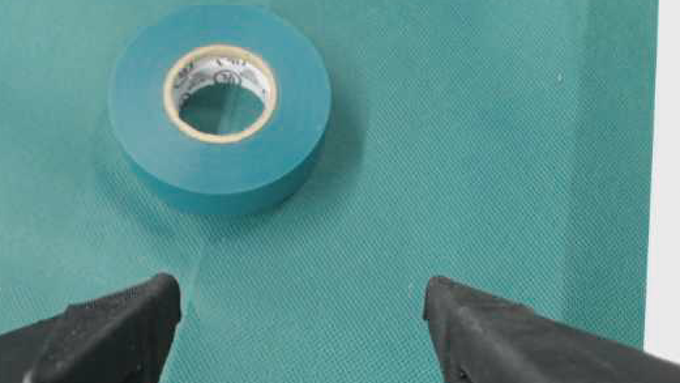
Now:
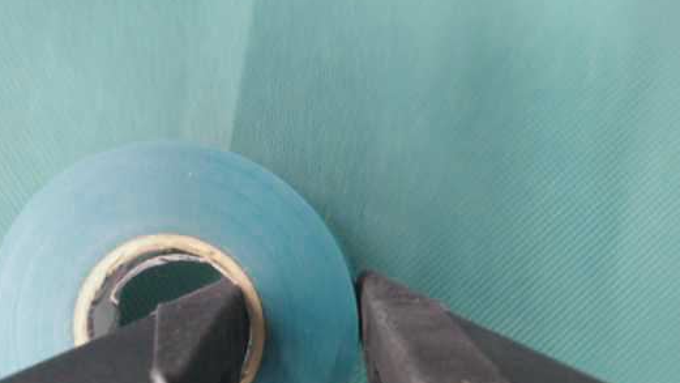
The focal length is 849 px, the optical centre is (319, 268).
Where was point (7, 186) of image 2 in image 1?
[118, 12]
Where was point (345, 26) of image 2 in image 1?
out of view
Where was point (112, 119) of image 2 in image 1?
out of view
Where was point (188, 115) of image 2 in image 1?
out of view
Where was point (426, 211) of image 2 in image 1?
[386, 46]
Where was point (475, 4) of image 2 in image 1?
out of view
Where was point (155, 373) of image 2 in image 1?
on the gripper
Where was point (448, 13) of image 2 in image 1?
out of view
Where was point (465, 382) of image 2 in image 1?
on the gripper
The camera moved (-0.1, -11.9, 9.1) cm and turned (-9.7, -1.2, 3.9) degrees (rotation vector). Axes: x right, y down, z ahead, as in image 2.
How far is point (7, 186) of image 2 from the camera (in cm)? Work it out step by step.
Same point in image 1: (118, 12)
Lens distortion: small
Corrected for the turn = (118, 12) rotated by (9.7, 1.2, -3.9) degrees = (101, -138)
Shift in y = -138 - 186 = -324 px
Pixels from centre = -138 - 268 = -406 px
Depth = (focal length · move down - pixels from centre · move ahead) / shift = (849 · (-11.9) - (-406) · 9.1) / (-324) = (-10103.1 - (-3694.6)) / (-324) = -6408.5 / (-324) = 19.8 cm
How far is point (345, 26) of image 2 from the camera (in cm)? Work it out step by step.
Same point in image 1: out of view, so can't triangulate
Depth by eye ≈ 20.3 cm
